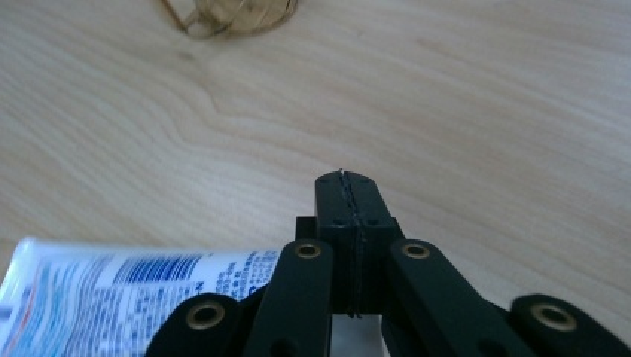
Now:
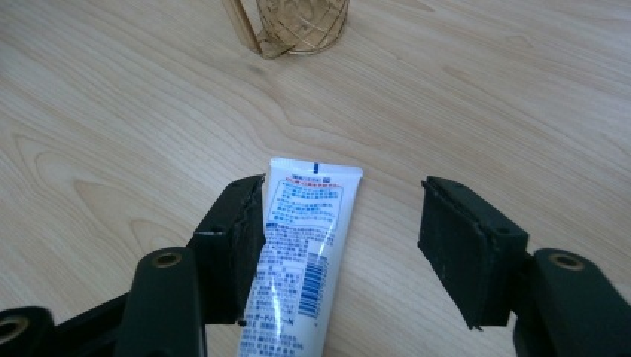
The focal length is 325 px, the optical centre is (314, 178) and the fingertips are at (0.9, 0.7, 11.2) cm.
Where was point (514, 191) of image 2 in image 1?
[520, 185]
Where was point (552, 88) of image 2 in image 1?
[561, 55]
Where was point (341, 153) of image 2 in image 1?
[279, 145]
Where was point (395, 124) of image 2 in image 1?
[352, 106]
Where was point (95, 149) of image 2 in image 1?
out of view
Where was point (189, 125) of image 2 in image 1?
[94, 120]
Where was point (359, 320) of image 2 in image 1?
out of view
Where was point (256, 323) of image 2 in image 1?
out of view
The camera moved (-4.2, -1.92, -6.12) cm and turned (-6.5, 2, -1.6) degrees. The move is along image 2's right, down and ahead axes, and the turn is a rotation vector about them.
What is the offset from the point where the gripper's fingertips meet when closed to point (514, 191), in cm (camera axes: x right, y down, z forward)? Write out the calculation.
Match in image 1: (520, 185)
Lens distortion: small
Corrected for the turn = (520, 185) rotated by (6.5, -2, 1.6) degrees = (505, 154)
Shift in y = 154 - 191 = -37 px
Pixels from centre = 154 - 178 = -24 px
Depth = (focal length × move down - pixels from centre × move ahead) / shift = (325 × (-1.92) - (-24) × (-6.12)) / (-37) = (-624 - 146.88) / (-37) = -770.88 / (-37) = 20.8 cm
Right of the camera = (x - centre x) × depth / focal length = (514 - 314) × 20.8 / 325 = 12.8 cm
Down from the camera = (y - centre y) × depth / focal length = (191 - 178) × 20.8 / 325 = 0.8 cm
Offset = (right, down, depth) - fingertips = (12.8, 0.8, 20.8) - (0.9, 0.7, 11.2) = (11.9, 0.1, 9.6) cm
Would the fingertips close on that exact spot? no
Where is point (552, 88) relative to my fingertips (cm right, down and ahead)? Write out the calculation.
Match in image 1: (561, 55)
Lens distortion: small
Corrected for the turn = (561, 55) rotated by (6.5, -2, 1.6) degrees = (559, 22)
Shift in y = 22 - 88 = -66 px
Pixels from centre = 22 - 178 = -156 px
Depth = (focal length × move down - pixels from centre × move ahead) / shift = (325 × (-1.92) - (-156) × (-6.12)) / (-66) = (-624 - 954.72) / (-66) = -1578.72 / (-66) = 23.9 cm
Right of the camera ≈ 17.7 cm
Down from the camera ≈ -6.7 cm
Offset = (right, down, depth) - fingertips = (17.7, -6.7, 23.9) - (0.9, 0.7, 11.2) = (16.8, -7.4, 12.7) cm
Would the fingertips close on that exact spot? no
